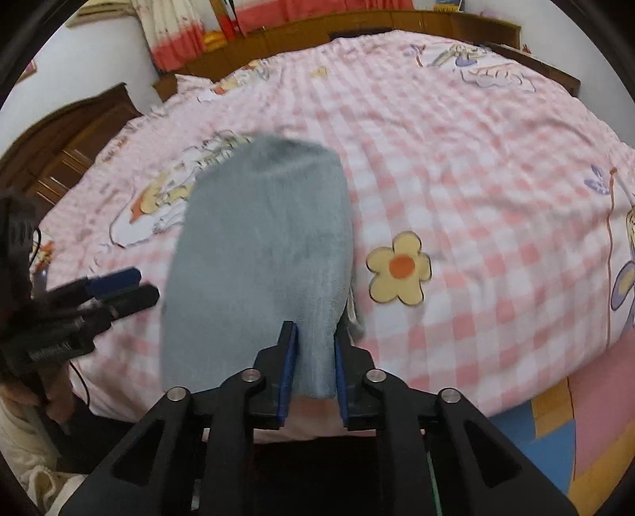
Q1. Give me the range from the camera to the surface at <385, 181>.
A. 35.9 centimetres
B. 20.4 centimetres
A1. B.

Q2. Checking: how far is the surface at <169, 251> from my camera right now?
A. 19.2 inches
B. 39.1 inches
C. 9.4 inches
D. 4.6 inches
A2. C.

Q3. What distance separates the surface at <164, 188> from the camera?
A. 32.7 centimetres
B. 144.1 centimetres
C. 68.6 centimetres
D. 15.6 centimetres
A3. A.

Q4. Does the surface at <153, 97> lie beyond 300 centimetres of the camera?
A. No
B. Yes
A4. A.

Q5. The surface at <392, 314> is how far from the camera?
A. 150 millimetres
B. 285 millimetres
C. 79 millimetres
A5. A.

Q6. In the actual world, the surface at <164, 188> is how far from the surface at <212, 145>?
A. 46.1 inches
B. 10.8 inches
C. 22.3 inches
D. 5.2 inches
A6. D.

